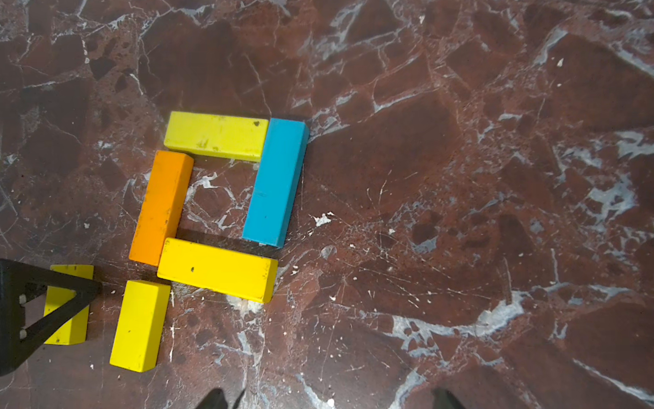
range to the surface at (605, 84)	21.5 cm.
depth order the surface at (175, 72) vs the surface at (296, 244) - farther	The surface at (175, 72).
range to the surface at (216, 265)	22.9 cm.
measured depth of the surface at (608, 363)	18.1 cm.
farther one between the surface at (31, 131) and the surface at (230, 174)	The surface at (31, 131).
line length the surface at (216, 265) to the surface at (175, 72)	17.8 cm.
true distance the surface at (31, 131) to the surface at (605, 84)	49.8 cm.
